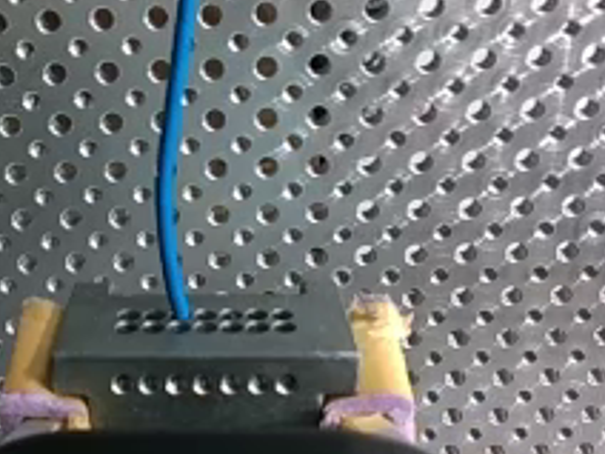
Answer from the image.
(1) Locate the perforated table and estimate the distance from the camera (millimetres).
Solution: column 515, row 127, 337 mm
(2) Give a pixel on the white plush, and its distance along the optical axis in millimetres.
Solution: Not visible.
(3) Depth comparison between the point at column 577, row 332 and the point at column 409, row 47: which is farther?
Solution: The point at column 577, row 332.
